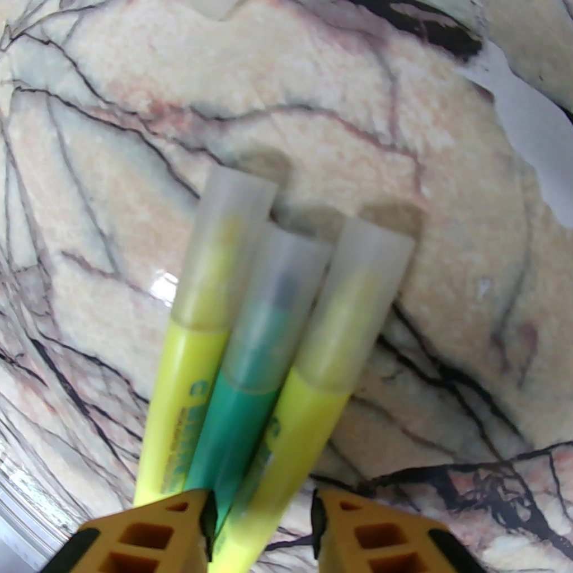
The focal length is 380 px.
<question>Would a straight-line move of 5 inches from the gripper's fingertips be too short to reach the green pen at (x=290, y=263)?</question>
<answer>No</answer>
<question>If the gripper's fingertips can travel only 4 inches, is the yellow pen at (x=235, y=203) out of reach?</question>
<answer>No</answer>
